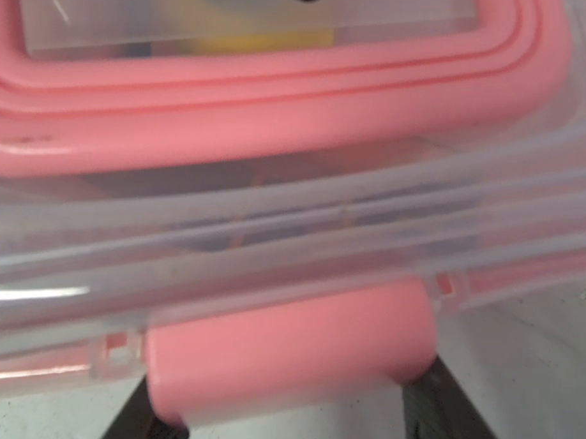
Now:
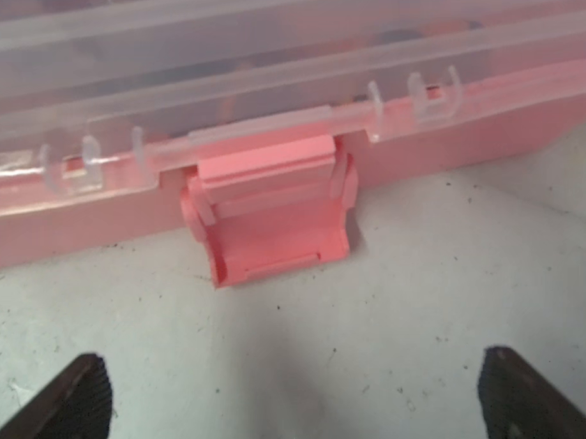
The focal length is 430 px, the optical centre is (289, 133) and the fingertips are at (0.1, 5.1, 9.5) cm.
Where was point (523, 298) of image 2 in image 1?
[489, 407]
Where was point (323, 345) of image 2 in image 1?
out of view
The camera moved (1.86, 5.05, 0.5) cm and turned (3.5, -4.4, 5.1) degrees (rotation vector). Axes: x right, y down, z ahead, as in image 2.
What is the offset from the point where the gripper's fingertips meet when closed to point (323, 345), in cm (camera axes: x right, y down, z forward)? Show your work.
Same point in image 1: out of view, so can't triangulate
Estimated depth: about 14.9 cm
Right of the camera: about 1.2 cm
Down from the camera: about 6.9 cm
Offset = (right, down, depth) - fingertips = (1.2, 6.9, 14.9) - (0.1, 5.1, 9.5) = (1.1, 1.8, 5.4) cm
Between the fingers? no
